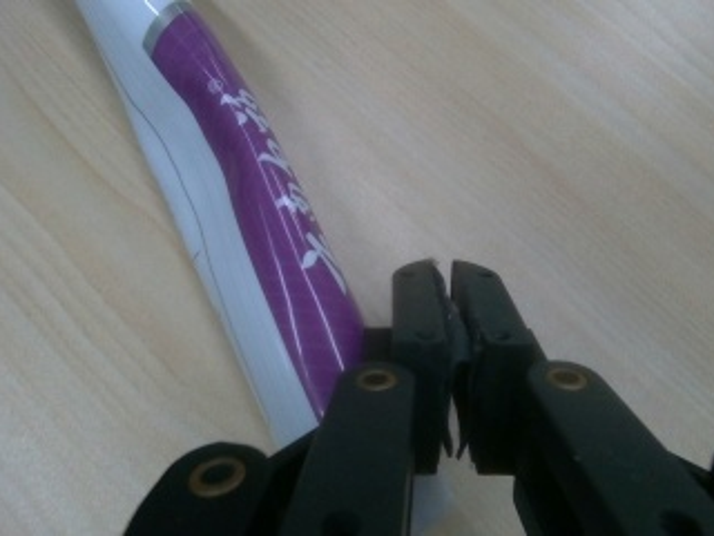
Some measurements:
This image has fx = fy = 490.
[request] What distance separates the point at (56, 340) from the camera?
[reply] Approximately 5.2 in.
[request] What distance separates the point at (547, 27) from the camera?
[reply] Approximately 6.1 in.
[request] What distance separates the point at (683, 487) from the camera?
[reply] Approximately 1.9 in.
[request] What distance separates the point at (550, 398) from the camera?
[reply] Approximately 2.5 in.
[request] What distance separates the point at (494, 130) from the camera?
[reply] Approximately 5.7 in.
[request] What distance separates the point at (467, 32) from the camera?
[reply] Approximately 6.1 in.
